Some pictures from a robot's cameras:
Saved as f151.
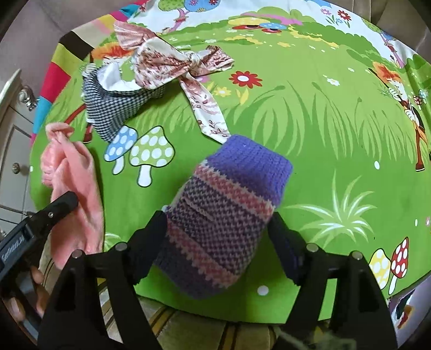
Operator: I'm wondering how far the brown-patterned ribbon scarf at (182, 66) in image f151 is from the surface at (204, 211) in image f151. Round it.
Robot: My estimate is 0.15 meters.
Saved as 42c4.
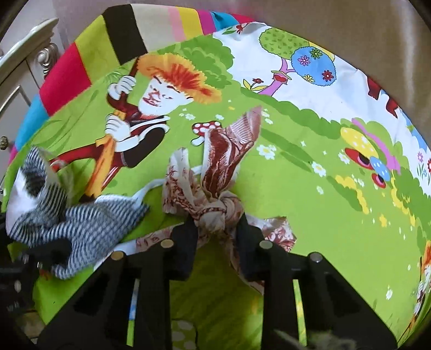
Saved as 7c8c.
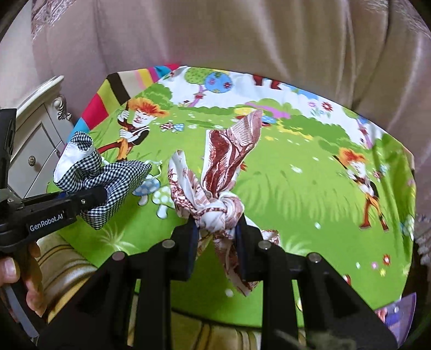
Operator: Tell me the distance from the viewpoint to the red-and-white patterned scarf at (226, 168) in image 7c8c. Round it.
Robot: 0.12 meters or so.
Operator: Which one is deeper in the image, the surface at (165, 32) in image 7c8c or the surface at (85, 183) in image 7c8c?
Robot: the surface at (165, 32) in image 7c8c
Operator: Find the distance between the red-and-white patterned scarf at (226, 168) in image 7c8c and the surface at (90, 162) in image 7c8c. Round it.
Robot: Best guess: 0.14 meters.
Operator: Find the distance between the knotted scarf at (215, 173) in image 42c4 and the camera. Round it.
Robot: Approximately 0.12 meters.
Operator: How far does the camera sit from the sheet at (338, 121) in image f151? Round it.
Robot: I'd estimate 0.15 meters.
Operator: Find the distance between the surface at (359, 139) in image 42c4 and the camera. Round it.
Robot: Its depth is about 0.19 meters.
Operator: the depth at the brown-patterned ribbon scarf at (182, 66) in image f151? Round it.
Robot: Roughly 0.15 meters.
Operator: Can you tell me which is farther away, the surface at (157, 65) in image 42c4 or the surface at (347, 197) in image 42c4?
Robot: That's the surface at (157, 65) in image 42c4.
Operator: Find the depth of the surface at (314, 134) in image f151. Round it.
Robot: Roughly 0.15 meters.
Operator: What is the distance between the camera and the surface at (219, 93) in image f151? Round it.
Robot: Close to 0.18 meters.
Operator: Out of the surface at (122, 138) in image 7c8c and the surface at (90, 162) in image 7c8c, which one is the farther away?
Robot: The surface at (122, 138) in image 7c8c is farther.
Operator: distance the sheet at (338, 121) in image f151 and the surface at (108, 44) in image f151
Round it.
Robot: roughly 0.46 meters
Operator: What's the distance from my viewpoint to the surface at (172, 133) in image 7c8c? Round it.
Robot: 0.37 meters or so.
